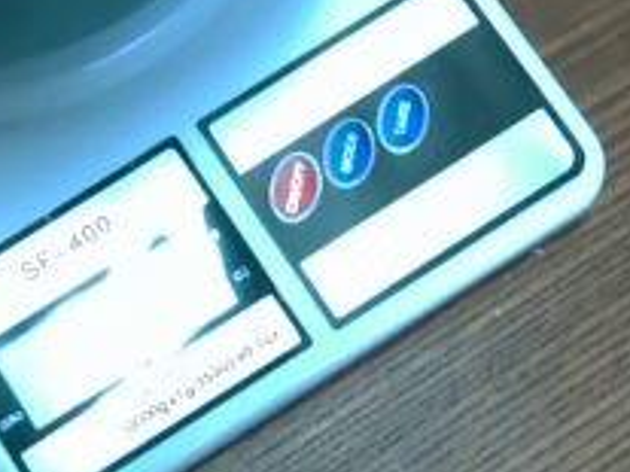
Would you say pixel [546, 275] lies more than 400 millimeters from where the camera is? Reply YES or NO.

NO

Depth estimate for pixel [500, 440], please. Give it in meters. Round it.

0.22

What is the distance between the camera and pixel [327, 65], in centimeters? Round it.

23

